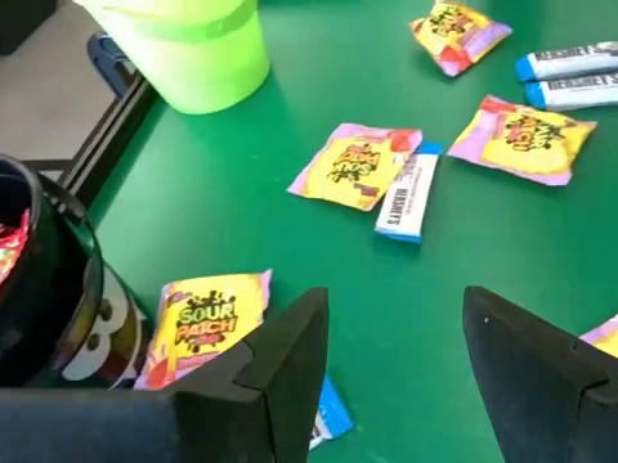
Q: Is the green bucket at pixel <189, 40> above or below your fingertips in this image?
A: above
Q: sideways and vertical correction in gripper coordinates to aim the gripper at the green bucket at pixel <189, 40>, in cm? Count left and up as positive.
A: +14.7, +8.8
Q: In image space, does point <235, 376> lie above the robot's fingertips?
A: no
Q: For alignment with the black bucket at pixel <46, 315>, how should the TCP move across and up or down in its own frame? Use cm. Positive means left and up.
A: +15.0, -4.0
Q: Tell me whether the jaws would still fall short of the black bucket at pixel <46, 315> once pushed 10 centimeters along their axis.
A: no
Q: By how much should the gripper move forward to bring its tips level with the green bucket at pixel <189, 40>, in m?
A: 0.261
